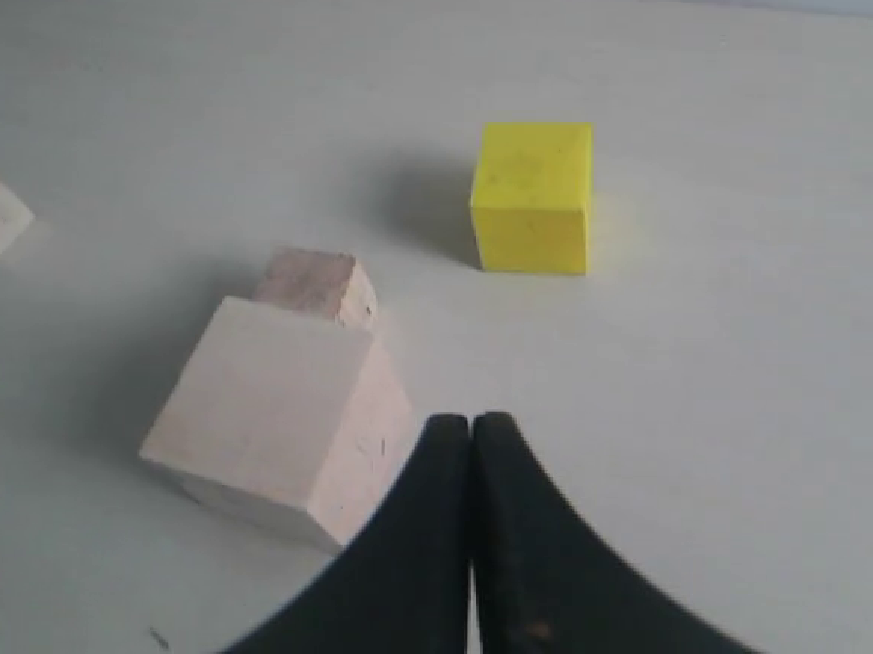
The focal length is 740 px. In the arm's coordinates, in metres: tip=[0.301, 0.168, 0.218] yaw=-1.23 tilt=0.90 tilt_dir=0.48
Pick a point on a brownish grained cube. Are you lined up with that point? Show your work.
Brownish grained cube: pixel (316, 287)
Spot straight below the gripper: (544, 621)
Offset right in the image ≈ -0.109 m
Offset up in the image ≈ 0.154 m
Image right, in the arm's axes = (cos(yaw), sin(yaw)) = (cos(-1.23), sin(-1.23)) = (0.334, -0.942)
Image up, in the arm's axes = (-sin(yaw), cos(yaw)) = (0.942, 0.334)
Move = offset right · image right + offset up · image up = -0.109 · (0.334, -0.942) + 0.154 · (0.942, 0.334) = (0.109, 0.154) m
Target = tip + move = (0.301, 0.168) + (0.109, 0.154) = (0.410, 0.322) m
Distance to move = √(0.109² + 0.154²) = 0.189 m
Lined up (within 0.02 m)? 0.189 ≥ 0.02, so no
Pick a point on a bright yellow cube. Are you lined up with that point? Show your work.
Bright yellow cube: pixel (535, 197)
Spot straight below the gripper: (544, 621)
Offset right in the image ≈ 0.008 m
Offset up in the image ≈ 0.195 m
Image right, in the arm's axes = (cos(yaw), sin(yaw)) = (cos(-1.23), sin(-1.23)) = (0.334, -0.942)
Image up, in the arm's axes = (-sin(yaw), cos(yaw)) = (0.942, 0.334)
Move = offset right · image right + offset up · image up = 0.008 · (0.334, -0.942) + 0.195 · (0.942, 0.334) = (0.186, 0.058) m
Target = tip + move = (0.301, 0.168) + (0.186, 0.058) = (0.487, 0.226) m
Distance to move = √(0.186² + 0.058²) = 0.195 m
Lined up (within 0.02 m)? 0.195 ≥ 0.02, so no
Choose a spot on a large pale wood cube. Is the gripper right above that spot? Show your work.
Large pale wood cube: pixel (271, 410)
Spot straight below the gripper: (544, 621)
Offset right in the image ≈ -0.109 m
Offset up in the image ≈ 0.075 m
Image right, in the arm's axes = (cos(yaw), sin(yaw)) = (cos(-1.23), sin(-1.23)) = (0.334, -0.942)
Image up, in the arm's axes = (-sin(yaw), cos(yaw)) = (0.942, 0.334)
Move = offset right · image right + offset up · image up = -0.109 · (0.334, -0.942) + 0.075 · (0.942, 0.334) = (0.034, 0.128) m
Target = tip + move = (0.301, 0.168) + (0.034, 0.128) = (0.335, 0.296) m
Distance to move = √(0.034² + 0.128²) = 0.132 m
Lined up (within 0.02 m)? 0.132 ≥ 0.02, so no
